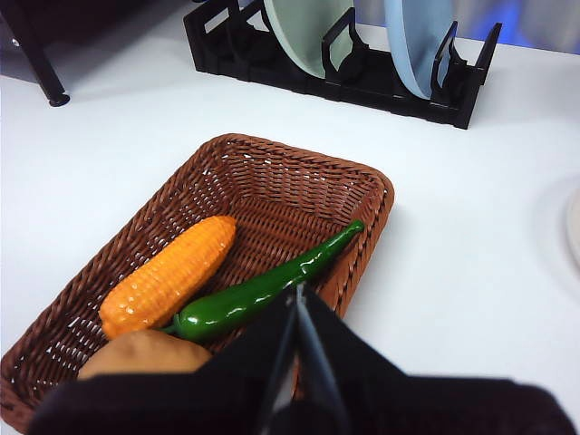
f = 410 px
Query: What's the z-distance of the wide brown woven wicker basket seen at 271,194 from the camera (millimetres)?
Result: 422 mm
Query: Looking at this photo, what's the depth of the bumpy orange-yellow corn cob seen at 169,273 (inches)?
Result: 12.3 in
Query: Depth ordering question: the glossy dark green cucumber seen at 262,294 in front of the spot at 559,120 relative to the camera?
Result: Yes
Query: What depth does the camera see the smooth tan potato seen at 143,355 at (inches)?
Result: 10.0 in
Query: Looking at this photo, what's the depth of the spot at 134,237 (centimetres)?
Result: 34.0 cm
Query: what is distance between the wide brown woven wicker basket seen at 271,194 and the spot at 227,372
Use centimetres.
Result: 34.9 cm
